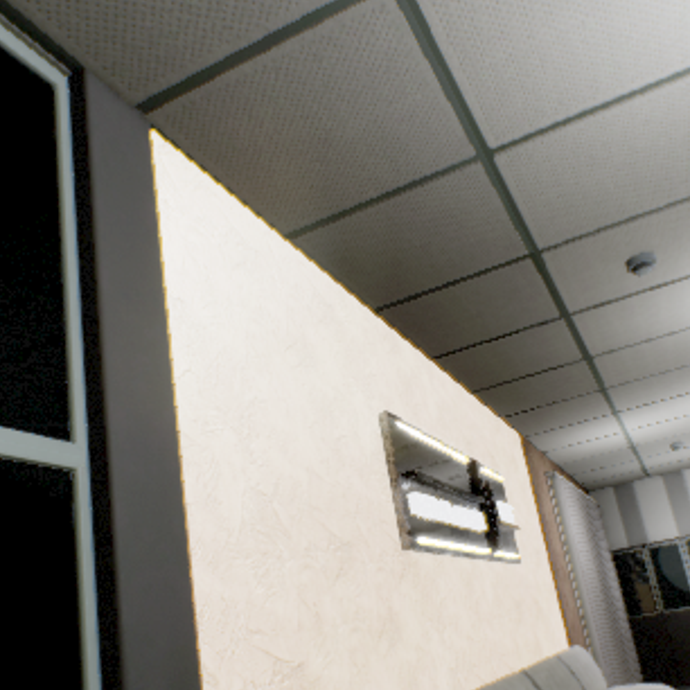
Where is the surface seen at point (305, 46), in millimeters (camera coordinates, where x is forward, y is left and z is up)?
(2483, 118, 950)

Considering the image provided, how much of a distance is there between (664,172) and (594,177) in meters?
0.36

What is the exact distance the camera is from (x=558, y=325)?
496 centimetres

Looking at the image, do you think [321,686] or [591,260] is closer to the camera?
[321,686]

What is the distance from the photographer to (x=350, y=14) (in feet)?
7.85

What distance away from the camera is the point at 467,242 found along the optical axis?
3760mm

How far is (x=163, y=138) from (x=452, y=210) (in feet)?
4.46

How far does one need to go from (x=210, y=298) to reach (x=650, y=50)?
1.84 m

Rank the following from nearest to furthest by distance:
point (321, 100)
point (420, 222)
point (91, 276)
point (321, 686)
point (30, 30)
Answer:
point (91, 276) → point (30, 30) → point (321, 686) → point (321, 100) → point (420, 222)

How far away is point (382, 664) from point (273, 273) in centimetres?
178

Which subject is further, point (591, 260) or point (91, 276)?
point (591, 260)

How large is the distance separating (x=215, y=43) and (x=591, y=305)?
315 centimetres

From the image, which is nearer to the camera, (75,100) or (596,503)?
(75,100)

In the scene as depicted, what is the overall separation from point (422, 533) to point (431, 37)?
2418mm

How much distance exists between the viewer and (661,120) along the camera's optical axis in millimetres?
3085

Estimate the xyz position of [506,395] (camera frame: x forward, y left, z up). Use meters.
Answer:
(6.23, -1.43, -0.47)

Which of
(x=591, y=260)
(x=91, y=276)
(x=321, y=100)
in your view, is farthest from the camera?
(x=591, y=260)

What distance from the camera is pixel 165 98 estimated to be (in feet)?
8.60

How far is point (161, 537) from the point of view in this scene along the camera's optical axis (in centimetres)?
199

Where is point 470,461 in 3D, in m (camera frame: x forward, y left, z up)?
(5.19, -0.93, -0.87)

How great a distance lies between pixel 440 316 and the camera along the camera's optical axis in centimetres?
454

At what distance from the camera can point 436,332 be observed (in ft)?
15.6

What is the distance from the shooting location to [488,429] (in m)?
6.29
